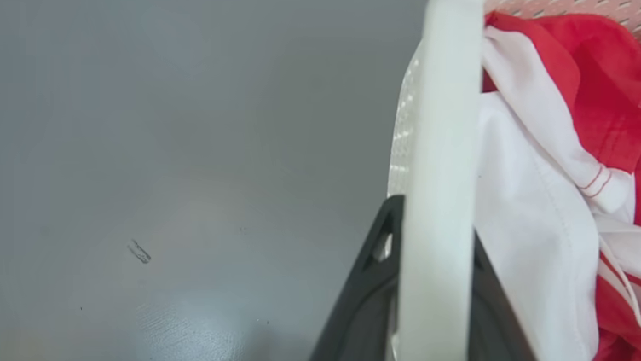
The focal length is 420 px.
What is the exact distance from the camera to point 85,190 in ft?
0.737

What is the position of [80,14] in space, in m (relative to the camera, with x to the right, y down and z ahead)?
(-0.110, -0.078, 0.216)

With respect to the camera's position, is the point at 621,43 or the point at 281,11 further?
the point at 281,11

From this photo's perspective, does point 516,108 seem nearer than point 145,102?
Yes

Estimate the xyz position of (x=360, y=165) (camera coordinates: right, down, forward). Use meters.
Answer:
(0.021, -0.009, 0.227)

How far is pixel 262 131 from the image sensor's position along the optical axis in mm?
224

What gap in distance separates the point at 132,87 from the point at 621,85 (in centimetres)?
22.9

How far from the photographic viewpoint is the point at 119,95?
22.0 centimetres

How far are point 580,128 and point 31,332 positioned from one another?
28.4 cm

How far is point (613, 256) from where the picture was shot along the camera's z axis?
15.2 cm

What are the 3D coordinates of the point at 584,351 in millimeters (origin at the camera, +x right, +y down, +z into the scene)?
(109, 72, 154)

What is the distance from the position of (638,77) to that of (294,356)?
0.750 feet

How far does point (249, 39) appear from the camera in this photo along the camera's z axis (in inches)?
8.63

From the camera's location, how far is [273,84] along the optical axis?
0.728 ft

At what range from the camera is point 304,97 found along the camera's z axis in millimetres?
223

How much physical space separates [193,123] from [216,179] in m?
0.030

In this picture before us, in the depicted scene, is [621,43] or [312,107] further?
[312,107]

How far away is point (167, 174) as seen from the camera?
225 mm

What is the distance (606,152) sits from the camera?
168 millimetres

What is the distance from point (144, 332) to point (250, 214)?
0.081 m

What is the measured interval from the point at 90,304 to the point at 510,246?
8.14 inches
